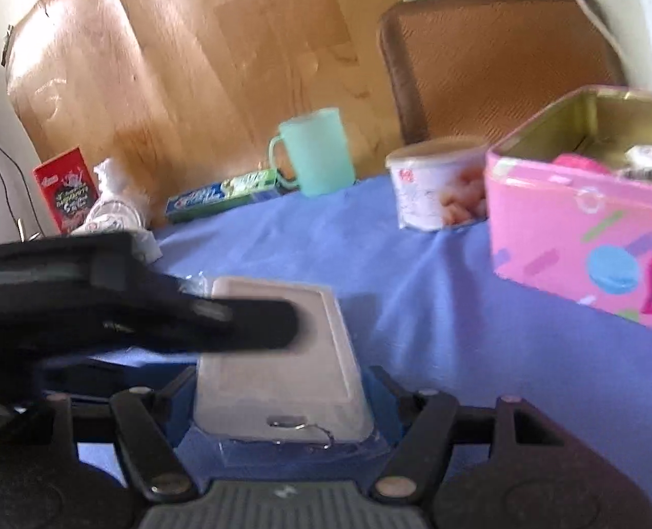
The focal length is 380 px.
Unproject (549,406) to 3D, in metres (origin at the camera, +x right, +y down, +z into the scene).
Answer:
(0.096, 0.057, 0.133)

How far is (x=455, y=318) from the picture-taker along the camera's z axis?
0.633 feet

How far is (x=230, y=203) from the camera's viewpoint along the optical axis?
0.552 metres

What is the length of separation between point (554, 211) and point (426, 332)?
90mm

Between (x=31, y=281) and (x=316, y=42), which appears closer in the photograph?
(x=31, y=281)

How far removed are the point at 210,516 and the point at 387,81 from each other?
55.9 cm

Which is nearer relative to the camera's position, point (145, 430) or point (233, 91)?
point (145, 430)

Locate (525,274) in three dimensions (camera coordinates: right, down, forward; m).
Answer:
(0.114, 0.004, 0.197)

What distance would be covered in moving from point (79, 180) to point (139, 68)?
0.218 m

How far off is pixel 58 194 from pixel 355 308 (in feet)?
1.809

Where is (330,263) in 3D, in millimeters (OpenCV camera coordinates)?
(3, 0, 295)

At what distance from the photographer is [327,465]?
0.412ft

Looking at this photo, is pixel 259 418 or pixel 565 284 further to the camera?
pixel 565 284

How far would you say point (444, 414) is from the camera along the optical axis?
84 millimetres

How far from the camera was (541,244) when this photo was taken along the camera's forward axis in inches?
7.05

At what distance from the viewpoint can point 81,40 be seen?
20.06 inches

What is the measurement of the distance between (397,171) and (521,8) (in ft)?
1.202

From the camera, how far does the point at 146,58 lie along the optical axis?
0.528 metres

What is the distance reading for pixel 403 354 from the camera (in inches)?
7.23

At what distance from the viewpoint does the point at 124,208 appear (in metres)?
0.495

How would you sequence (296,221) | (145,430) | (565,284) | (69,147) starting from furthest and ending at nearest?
(69,147), (296,221), (565,284), (145,430)

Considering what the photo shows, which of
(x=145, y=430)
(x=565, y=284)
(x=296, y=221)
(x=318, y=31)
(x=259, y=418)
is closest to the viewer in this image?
(x=145, y=430)
